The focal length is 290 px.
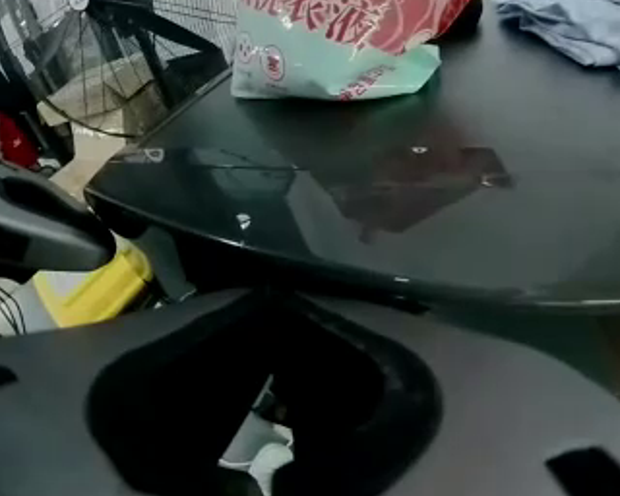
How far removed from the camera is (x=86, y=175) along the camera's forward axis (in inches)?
40.01

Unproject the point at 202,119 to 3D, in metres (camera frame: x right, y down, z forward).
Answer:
(-0.092, -0.105, 0.219)

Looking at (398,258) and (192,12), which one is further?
(192,12)

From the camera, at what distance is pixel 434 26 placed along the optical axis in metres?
0.133

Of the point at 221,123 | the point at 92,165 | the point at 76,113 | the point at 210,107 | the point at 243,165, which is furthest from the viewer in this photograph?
the point at 92,165

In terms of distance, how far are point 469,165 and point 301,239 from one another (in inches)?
3.13

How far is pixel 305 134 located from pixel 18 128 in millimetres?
3154

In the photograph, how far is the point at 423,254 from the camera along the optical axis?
99 mm

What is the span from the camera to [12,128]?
1.681 metres

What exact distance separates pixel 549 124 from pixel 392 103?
3.59 inches

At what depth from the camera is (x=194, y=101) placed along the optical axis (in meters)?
0.262

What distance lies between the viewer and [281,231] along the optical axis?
131mm

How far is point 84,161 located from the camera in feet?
3.649

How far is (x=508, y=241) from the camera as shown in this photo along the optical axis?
0.305 ft

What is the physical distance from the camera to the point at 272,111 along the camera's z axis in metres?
0.200

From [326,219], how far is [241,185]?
0.053 metres

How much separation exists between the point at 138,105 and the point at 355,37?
3.882ft

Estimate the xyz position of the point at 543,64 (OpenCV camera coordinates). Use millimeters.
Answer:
(172, -113, 152)

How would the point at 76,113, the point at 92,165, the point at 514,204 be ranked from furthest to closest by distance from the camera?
the point at 92,165, the point at 76,113, the point at 514,204

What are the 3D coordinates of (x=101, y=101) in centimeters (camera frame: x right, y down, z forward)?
(-81.2, -51.4, 85.8)

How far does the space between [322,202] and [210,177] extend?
6.8 centimetres

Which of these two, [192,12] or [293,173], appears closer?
[293,173]

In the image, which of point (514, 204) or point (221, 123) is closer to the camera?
point (514, 204)
